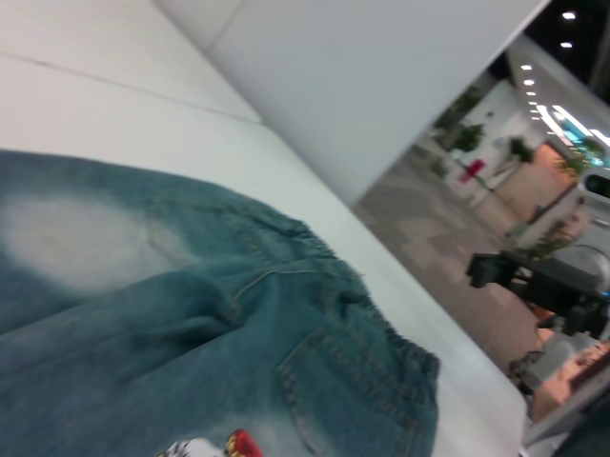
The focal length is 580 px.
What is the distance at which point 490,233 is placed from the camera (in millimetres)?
5518

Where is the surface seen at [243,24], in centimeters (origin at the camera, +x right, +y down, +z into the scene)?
(-9.8, -37.0, 103.9)

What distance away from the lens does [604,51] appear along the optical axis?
4944mm

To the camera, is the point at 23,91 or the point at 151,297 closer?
the point at 151,297

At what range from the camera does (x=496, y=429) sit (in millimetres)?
649

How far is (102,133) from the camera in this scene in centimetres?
53.2

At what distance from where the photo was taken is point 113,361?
30.9cm

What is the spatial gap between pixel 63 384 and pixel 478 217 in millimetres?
5583

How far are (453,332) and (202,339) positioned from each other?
54.1 cm

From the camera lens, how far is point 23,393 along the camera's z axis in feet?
0.83

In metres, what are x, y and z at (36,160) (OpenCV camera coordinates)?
(-0.182, -0.050, 0.407)

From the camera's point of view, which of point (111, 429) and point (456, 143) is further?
point (456, 143)

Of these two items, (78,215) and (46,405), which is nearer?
(46,405)

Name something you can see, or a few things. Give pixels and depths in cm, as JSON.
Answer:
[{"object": "shorts", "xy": [191, 314], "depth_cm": 37.0}]

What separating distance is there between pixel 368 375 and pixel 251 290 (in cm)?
15.0

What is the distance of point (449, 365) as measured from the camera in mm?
705

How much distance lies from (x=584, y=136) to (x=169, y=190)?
540.5 cm

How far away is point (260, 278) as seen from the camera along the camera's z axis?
1.483 ft
